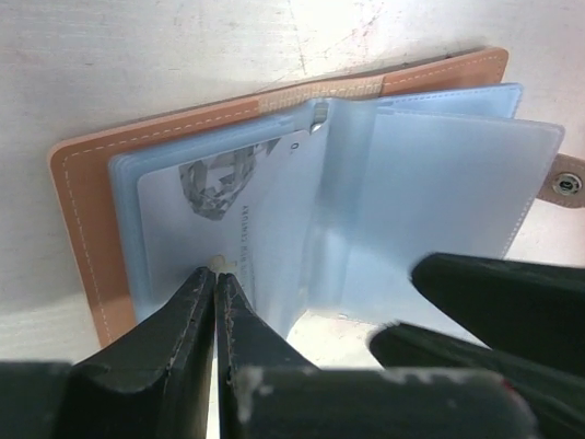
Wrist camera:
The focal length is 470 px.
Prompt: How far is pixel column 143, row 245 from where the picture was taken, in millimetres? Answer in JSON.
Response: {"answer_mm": 133}

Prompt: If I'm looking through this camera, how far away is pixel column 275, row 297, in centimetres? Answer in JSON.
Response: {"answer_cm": 17.5}

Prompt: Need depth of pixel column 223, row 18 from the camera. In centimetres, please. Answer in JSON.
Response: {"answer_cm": 11.8}

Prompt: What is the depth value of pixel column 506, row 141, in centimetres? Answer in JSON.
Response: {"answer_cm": 15.7}

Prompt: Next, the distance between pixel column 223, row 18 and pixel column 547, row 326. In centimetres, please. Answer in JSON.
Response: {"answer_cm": 12.3}

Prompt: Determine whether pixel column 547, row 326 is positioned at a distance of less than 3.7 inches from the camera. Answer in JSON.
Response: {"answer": false}

